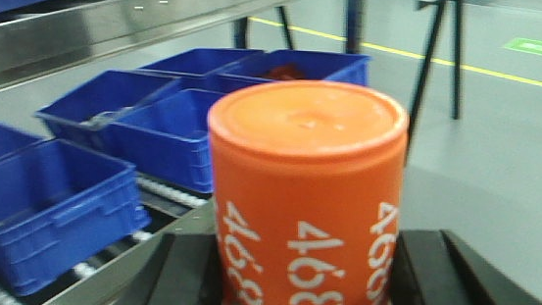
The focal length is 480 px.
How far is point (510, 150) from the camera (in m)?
2.204
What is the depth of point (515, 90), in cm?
278.0
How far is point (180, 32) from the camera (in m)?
0.912
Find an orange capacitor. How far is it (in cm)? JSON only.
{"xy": [306, 208], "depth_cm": 8.9}
